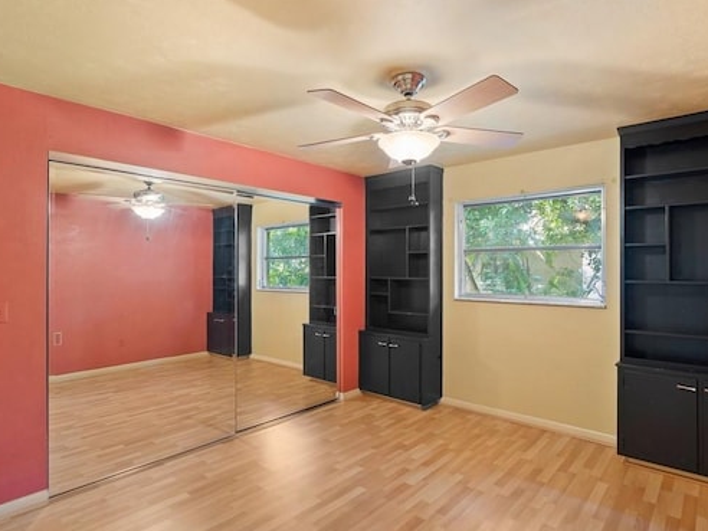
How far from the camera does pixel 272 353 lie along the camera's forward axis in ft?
16.0

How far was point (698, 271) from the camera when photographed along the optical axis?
301 cm

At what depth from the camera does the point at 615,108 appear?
2774 mm

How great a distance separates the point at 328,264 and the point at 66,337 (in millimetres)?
2599

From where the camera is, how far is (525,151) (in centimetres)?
384

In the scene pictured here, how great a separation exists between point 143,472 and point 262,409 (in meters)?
1.36

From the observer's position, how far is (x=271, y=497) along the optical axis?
2648 millimetres

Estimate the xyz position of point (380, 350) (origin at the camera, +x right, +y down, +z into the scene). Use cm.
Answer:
(31, 97, 467)

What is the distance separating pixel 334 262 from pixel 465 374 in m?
1.94

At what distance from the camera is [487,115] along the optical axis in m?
2.91

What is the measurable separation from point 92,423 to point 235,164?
102 inches

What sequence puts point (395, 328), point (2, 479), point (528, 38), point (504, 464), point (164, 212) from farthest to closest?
point (395, 328), point (164, 212), point (504, 464), point (2, 479), point (528, 38)

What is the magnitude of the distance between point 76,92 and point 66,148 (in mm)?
369

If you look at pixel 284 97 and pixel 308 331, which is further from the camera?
pixel 308 331

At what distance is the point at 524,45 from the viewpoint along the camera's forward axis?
2.00 m

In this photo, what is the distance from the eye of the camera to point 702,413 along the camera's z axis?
2.76 meters

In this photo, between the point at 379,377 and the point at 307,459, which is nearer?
the point at 307,459

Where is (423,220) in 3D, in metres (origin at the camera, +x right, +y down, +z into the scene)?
(0.79, -0.50, 4.62)

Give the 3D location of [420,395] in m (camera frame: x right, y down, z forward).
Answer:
(0.72, 1.37, 4.30)

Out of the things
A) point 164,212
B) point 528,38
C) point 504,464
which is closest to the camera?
point 528,38

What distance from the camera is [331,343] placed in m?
4.83

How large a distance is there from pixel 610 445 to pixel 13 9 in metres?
4.67

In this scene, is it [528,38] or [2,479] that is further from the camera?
[2,479]
